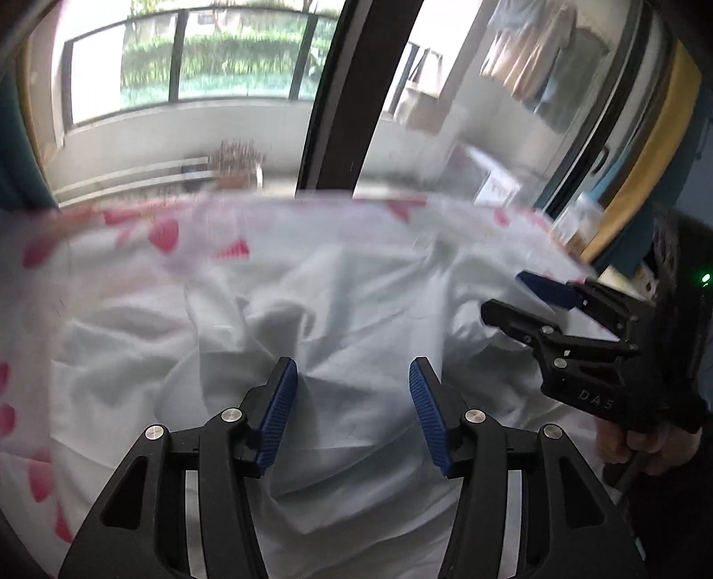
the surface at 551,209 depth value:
71.8 cm
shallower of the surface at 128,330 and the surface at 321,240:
The surface at 128,330
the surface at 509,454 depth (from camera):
6.1 cm
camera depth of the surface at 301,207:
25.9 cm
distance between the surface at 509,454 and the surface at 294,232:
22.2 cm
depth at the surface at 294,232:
23.4 cm
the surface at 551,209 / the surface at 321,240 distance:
87.0 cm
